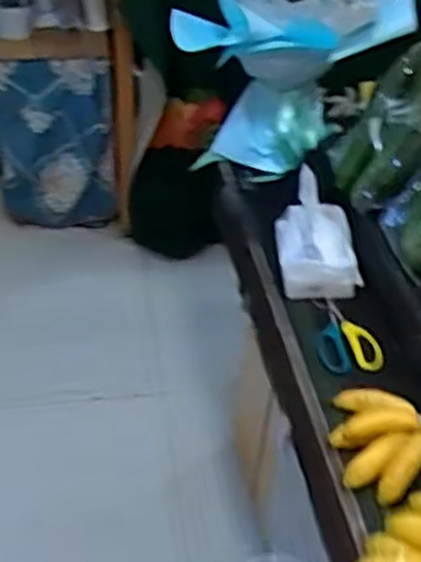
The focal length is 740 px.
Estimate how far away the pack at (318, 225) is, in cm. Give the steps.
Opposite edges: (303, 164), (328, 300)
Physical size ~ 19.3 cm
Size in pixels = sqrt((328 - 303)**2 + (300 - 164)**2) = 138 px
Distance = focal length * physical size / size in pixels = 740 * 19.3 / 138 = 103.5 cm
